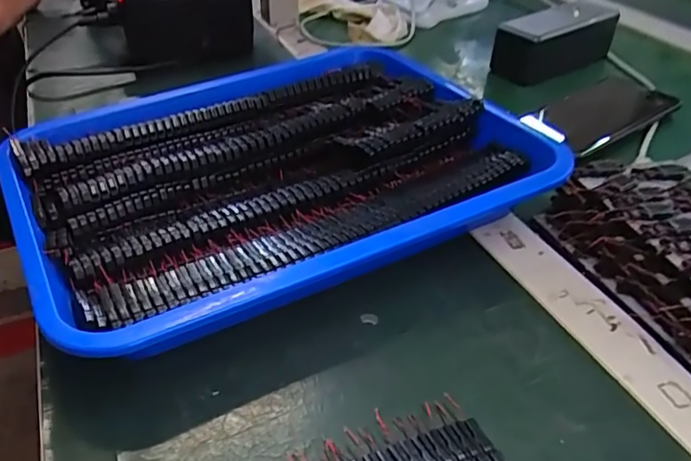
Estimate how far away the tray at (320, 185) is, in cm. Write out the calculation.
Endpoints: (28, 294), (572, 152)
Real size ≈ 41.6 cm
Size in pixels = √((572 - 28)² + (294 - 152)²) = 562 px
Focal length ≈ 590 px
Distance from the camera = focal length × real size / size in pixels = 590 × 41.6 / 562 = 43.7 cm
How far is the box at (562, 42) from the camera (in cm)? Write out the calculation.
Endpoints: (490, 62), (618, 21)
Real size ≈ 13.8 cm
Size in pixels = √((618 - 490)² + (62 - 21)²) = 134 px
Distance from the camera = focal length × real size / size in pixels = 590 × 13.8 / 134 = 60.8 cm
